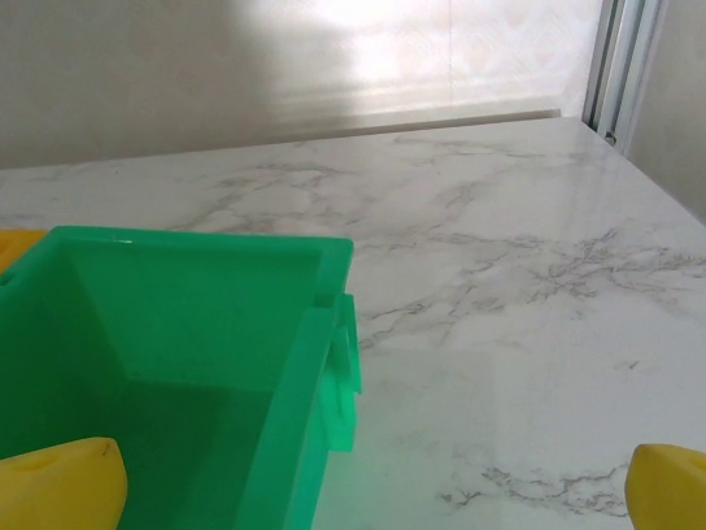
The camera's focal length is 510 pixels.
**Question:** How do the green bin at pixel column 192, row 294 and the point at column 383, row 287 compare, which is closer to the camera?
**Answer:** green bin at pixel column 192, row 294

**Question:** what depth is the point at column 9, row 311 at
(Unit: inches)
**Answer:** 7

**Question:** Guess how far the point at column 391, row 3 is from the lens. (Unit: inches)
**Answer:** 17

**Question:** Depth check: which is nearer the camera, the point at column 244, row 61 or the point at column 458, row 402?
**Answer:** point at column 458, row 402

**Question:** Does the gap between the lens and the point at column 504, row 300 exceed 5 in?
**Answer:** Yes

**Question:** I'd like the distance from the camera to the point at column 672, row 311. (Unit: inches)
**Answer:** 10

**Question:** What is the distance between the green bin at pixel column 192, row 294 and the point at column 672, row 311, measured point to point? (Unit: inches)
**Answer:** 9

